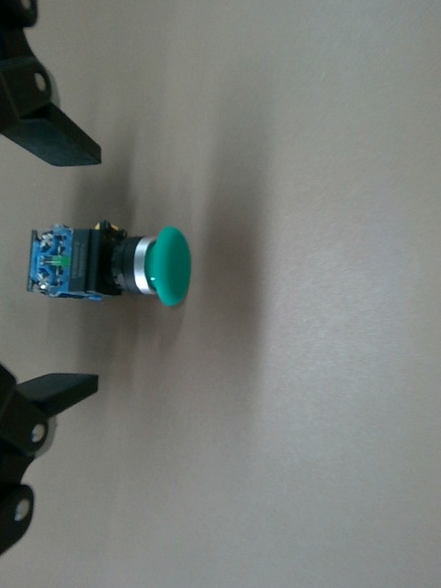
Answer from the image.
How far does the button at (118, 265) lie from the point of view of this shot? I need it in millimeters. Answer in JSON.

{"result_mm": 173}

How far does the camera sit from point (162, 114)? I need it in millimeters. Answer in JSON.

{"result_mm": 201}

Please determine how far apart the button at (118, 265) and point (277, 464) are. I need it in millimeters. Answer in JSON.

{"result_mm": 128}

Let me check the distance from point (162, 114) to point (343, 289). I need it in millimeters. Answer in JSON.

{"result_mm": 140}

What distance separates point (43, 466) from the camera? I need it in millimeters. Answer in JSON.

{"result_mm": 205}

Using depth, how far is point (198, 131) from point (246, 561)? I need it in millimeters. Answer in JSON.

{"result_mm": 229}

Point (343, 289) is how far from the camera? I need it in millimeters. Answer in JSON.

{"result_mm": 178}

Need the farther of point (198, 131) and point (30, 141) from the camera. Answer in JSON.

{"result": "point (198, 131)"}

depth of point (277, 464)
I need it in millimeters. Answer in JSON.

{"result_mm": 180}

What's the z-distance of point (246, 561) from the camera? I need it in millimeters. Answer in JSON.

{"result_mm": 181}

